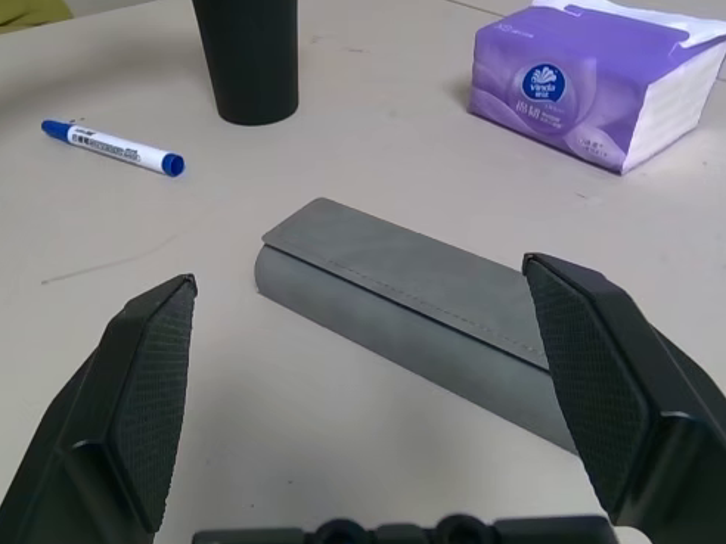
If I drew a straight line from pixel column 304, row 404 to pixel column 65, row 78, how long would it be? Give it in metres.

0.41

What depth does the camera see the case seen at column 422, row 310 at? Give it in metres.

0.23

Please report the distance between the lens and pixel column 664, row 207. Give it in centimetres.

33

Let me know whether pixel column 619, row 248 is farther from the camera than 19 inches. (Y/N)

N

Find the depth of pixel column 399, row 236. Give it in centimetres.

27

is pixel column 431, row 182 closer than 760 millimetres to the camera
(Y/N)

Y

